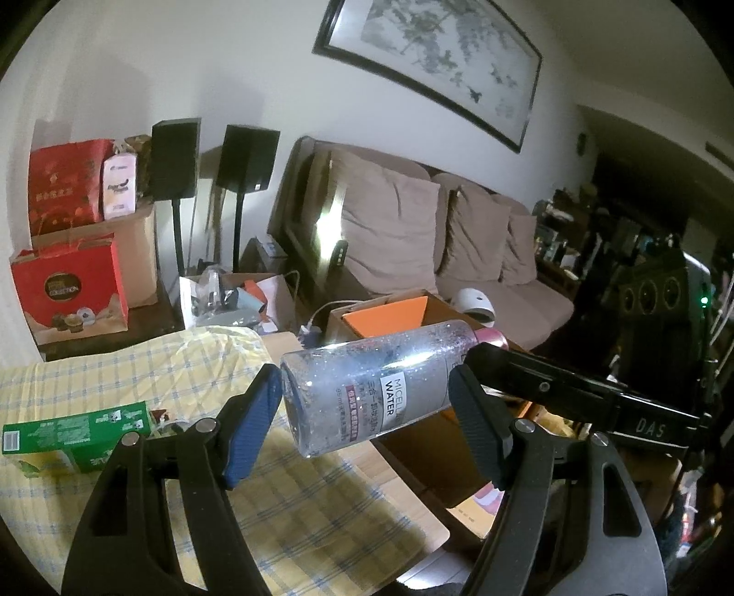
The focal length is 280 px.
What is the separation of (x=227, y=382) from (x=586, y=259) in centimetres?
388.7

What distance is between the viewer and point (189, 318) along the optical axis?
1.943 feet

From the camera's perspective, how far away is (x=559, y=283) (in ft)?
5.91

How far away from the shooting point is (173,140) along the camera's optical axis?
1.743 feet

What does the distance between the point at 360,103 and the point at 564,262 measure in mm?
2123

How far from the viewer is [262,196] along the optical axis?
1063mm

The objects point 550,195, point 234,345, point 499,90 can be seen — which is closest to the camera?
point 234,345

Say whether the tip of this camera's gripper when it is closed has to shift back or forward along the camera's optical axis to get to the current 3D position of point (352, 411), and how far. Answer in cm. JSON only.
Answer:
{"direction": "back", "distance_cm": 2.8}

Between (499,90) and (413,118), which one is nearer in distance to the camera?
(413,118)

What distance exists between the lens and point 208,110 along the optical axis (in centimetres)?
75.0

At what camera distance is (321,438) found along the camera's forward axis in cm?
10.0

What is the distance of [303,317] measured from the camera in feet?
2.68

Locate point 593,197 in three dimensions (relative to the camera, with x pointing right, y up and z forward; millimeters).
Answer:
(3011, 1282, 2655)

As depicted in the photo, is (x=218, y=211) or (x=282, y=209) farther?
(x=282, y=209)

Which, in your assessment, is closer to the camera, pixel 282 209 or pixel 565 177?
pixel 282 209

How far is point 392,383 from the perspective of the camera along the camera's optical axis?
4.43 inches

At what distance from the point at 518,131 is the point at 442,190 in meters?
1.13

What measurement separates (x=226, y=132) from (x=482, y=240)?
51.59 inches

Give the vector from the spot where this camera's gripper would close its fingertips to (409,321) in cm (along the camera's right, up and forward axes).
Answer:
(9.3, -2.0, 44.7)

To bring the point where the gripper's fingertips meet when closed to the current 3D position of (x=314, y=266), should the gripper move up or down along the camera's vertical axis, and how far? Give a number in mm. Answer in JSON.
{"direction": "up", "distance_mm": 114}

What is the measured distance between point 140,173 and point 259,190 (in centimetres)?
42.5

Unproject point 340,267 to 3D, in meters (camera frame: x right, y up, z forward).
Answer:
(-0.065, 0.075, 0.761)

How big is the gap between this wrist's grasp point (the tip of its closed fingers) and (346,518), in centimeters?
21.4

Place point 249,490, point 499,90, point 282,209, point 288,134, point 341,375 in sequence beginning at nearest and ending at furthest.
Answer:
point 341,375 → point 249,490 → point 288,134 → point 282,209 → point 499,90

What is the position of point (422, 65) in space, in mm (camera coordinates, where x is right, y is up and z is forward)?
(287, 1145, 1044)

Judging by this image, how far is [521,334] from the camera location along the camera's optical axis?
1114mm

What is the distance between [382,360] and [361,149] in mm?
1109
